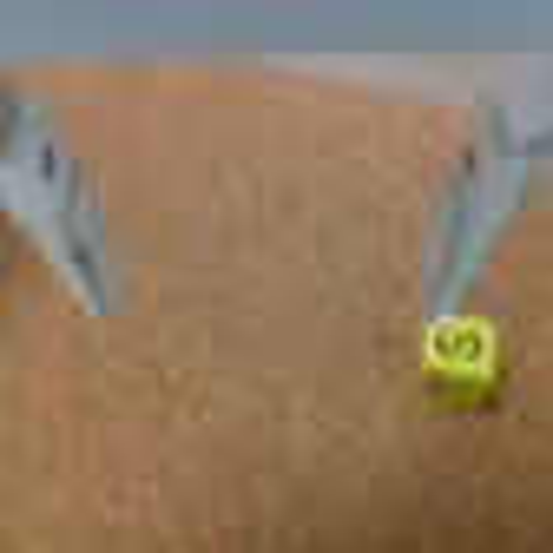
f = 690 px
what is distance between the surface at (213, 378) and the surface at (529, 233)
(in centimetres) 21.3
Which lies at a shorter distance from the camera: the surface at (167, 523) or the surface at (529, 233)? surface at (167, 523)
Who's farther from the camera here, the surface at (167, 233) or the surface at (36, 464)? surface at (167, 233)
I want to know how far the surface at (9, 286) is from the camera. (in centimetres) 39.1
The surface at (378, 194) and the surface at (213, 378): which of them is farther from the lens? surface at (378, 194)
